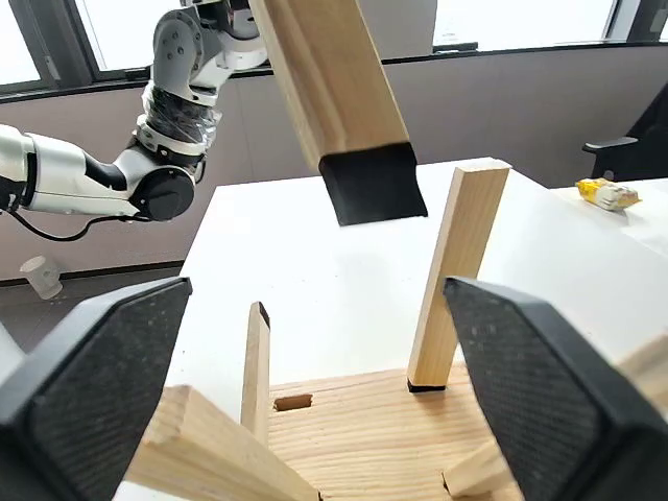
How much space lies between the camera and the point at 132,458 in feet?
0.229

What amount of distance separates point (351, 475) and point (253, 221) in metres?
0.527

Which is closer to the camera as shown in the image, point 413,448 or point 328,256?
point 413,448

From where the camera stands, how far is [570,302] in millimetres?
425

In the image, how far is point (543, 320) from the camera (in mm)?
64

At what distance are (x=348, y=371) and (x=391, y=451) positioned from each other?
109 millimetres

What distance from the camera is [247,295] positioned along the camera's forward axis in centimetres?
48.6

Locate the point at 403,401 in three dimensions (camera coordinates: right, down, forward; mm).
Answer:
(71, 128, 307)

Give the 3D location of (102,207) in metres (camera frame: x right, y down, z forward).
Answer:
(-0.256, -0.070, 0.359)

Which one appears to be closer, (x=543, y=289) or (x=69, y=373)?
(x=69, y=373)

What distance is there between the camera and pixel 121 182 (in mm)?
364

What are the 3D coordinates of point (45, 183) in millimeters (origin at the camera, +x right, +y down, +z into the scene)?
(-278, -84, 308)

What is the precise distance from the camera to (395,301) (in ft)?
1.489

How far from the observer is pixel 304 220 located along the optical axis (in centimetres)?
66.1

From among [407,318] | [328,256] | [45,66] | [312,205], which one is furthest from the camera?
[45,66]

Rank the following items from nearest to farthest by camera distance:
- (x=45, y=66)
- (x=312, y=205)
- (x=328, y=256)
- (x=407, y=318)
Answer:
(x=407, y=318), (x=328, y=256), (x=312, y=205), (x=45, y=66)

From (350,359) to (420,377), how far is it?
104 mm

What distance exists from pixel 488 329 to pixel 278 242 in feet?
1.789

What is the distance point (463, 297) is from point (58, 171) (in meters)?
0.394

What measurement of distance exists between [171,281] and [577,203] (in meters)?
0.783

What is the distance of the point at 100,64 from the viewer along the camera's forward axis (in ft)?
3.727

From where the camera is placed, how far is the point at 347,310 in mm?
445
